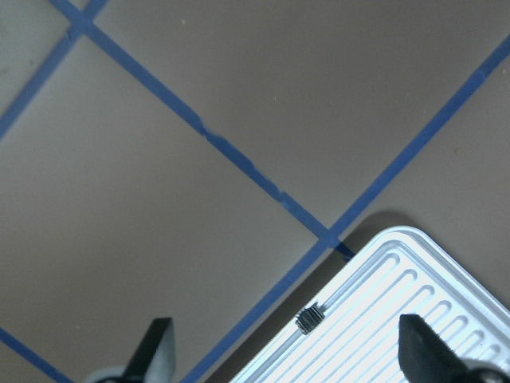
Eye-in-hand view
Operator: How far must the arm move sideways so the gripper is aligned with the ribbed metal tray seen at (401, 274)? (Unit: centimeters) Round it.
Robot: right: 9 cm
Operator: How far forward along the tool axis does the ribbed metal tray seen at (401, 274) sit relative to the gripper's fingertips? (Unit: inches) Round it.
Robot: approx. 4 in
